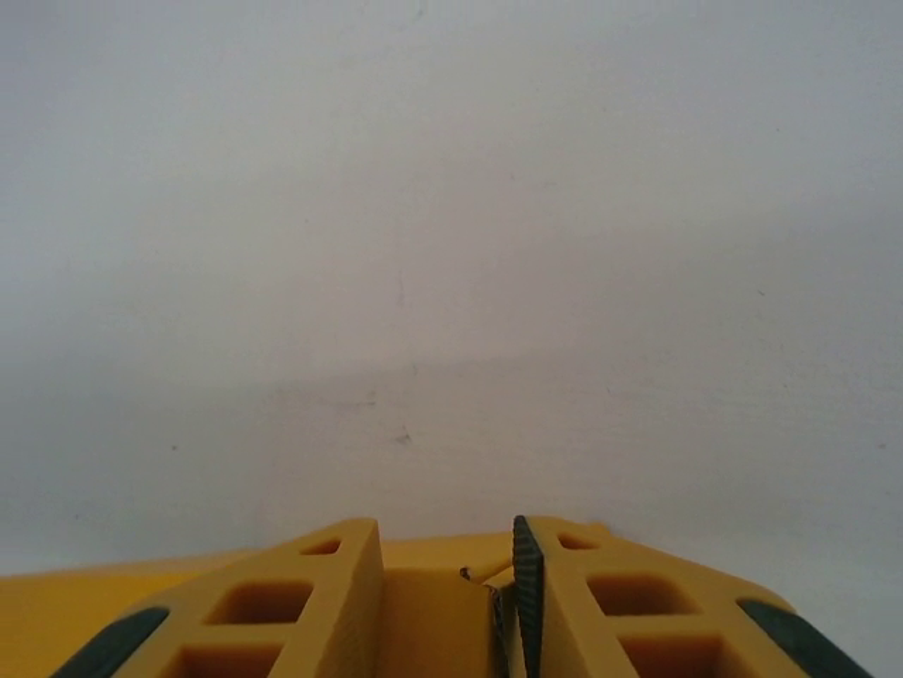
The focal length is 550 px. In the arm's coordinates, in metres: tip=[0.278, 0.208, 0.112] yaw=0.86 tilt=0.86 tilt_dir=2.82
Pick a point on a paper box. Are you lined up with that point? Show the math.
Paper box: pixel (423, 608)
Where the gripper would land if lowered vertically: (460, 547)
Error right in the picture ≈ -0.003 m
Error up in the picture ≈ -0.009 m
Picture right, in the arm's axes = (cos(yaw), sin(yaw)) = (cos(0.86), sin(0.86)) = (0.652, 0.758)
Picture up, in the arm's axes = (-sin(yaw), cos(yaw)) = (-0.758, 0.652)
Move = error right * picture right + error up * picture up = -0.003 * (0.652, 0.758) + (-0.009) * (-0.758, 0.652) = (0.005, -0.008) m
Goal = tip + move = (0.278, 0.208) + (0.005, -0.008) = (0.283, 0.200) m
Length of the move = sqrt(0.005^2 + (-0.008)^2) = 0.009 m
Lined up (within 0.02 m)? 0.009 < 0.02, so yes
